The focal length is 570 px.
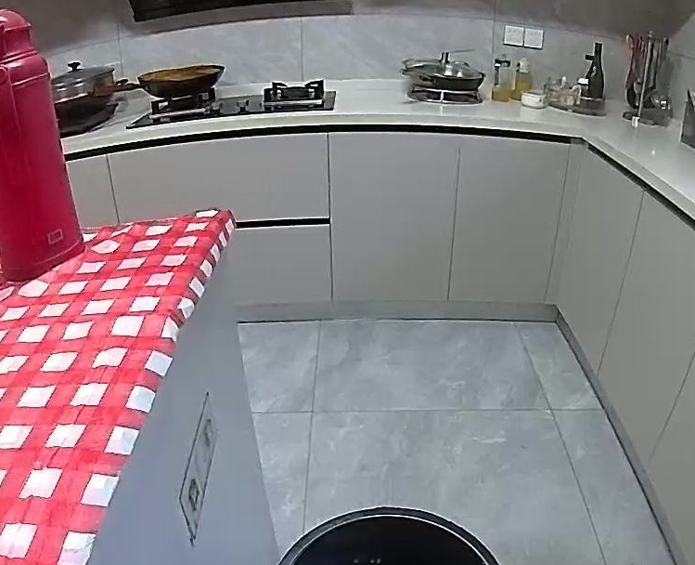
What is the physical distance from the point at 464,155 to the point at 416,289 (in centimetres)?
55.0

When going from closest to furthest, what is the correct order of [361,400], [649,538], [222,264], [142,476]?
[142,476] → [222,264] → [649,538] → [361,400]

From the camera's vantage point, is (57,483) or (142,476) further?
(142,476)

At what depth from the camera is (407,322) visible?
2.206 m

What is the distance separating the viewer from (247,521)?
0.910 m

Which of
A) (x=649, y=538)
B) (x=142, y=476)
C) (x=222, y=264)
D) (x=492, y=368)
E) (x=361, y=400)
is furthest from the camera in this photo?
(x=492, y=368)

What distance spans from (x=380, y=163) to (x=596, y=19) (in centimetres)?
122.1

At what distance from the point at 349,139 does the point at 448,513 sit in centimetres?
121.0

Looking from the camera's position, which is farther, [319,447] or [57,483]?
[319,447]

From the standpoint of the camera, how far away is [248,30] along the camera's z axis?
7.195 ft

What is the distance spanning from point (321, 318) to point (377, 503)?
3.042 ft

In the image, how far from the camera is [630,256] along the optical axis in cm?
150.8

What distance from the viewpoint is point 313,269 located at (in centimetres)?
211.2

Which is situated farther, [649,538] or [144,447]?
[649,538]

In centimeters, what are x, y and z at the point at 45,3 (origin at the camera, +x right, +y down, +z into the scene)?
(-129.5, -132.3, 205.4)

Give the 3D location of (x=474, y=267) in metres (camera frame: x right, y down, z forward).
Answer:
(0.469, -0.066, 2.096)

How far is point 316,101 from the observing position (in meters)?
1.999

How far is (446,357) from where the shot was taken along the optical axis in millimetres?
1995

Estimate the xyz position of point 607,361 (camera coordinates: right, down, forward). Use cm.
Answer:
(82.8, 22.2, 167.4)

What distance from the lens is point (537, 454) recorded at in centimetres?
155.4

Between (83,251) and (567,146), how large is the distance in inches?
64.23

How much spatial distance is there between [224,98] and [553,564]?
2.010m

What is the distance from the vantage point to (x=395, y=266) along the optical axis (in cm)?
210.6
